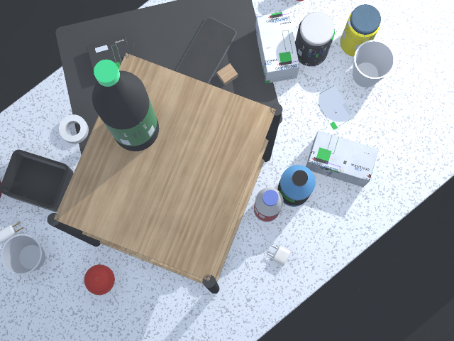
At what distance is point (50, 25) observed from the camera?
2631mm

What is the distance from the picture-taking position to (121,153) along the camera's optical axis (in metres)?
1.235

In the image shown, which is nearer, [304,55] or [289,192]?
[289,192]

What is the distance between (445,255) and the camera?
247.8 cm

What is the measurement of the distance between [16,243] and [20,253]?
46mm

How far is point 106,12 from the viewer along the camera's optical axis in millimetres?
2638

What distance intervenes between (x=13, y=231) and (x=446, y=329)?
4.850 feet

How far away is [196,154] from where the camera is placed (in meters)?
1.234

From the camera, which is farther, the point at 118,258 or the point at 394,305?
the point at 394,305

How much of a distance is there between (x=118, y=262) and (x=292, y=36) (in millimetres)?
596

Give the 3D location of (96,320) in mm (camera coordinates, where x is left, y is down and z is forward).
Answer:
(270, 309, 1569)

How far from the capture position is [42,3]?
8.679 feet

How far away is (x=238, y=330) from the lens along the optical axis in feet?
5.129

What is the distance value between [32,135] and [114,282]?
1.208ft

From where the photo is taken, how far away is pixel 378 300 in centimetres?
245.2

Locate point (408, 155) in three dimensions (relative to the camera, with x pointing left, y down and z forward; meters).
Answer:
(-0.387, -0.033, 1.628)

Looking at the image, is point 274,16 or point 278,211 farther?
point 274,16
